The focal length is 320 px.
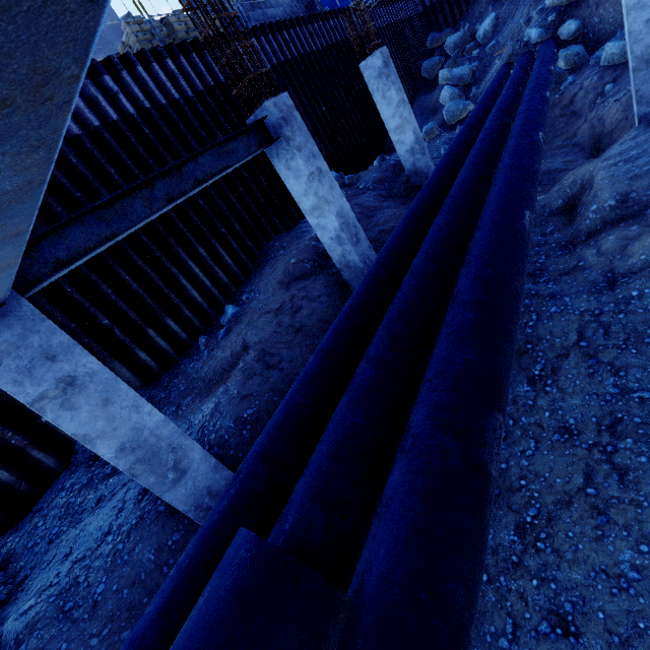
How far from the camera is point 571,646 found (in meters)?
2.49

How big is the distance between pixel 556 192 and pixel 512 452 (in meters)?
6.44

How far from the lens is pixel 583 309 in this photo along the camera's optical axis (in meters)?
4.58

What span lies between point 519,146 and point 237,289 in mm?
7450

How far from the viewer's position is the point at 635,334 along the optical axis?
4000mm

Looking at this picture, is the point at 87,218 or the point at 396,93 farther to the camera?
the point at 396,93

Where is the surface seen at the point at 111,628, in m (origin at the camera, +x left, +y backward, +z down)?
(2.53, -3.85, 3.59)

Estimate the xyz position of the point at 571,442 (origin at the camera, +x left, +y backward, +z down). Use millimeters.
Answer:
(-2830, -3734, 1348)

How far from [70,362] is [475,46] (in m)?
26.5

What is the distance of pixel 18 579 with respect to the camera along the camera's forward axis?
4.96 metres

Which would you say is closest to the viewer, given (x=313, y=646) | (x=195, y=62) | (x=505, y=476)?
(x=313, y=646)

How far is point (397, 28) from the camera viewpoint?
20.0m

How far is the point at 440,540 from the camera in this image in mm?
1814

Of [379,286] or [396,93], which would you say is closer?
[379,286]

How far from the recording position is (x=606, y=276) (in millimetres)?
4941

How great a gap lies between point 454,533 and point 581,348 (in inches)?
146

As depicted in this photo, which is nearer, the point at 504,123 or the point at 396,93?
the point at 504,123

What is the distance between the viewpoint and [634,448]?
10.7 ft

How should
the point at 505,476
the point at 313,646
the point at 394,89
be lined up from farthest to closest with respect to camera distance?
the point at 394,89, the point at 505,476, the point at 313,646

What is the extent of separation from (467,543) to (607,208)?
21.4 ft

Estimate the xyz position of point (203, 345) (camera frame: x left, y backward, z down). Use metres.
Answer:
(2.90, -7.76, 0.50)

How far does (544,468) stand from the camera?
3713 mm

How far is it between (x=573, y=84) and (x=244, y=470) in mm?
15583
